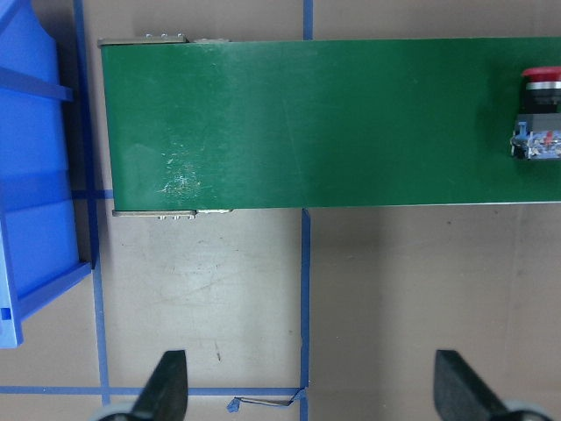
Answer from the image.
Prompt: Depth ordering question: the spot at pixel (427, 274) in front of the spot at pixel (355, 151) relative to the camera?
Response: No

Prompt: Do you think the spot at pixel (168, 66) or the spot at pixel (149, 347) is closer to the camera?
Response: The spot at pixel (168, 66)

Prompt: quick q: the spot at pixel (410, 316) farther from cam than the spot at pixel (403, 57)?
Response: Yes

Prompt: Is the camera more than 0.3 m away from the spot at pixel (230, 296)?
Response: Yes

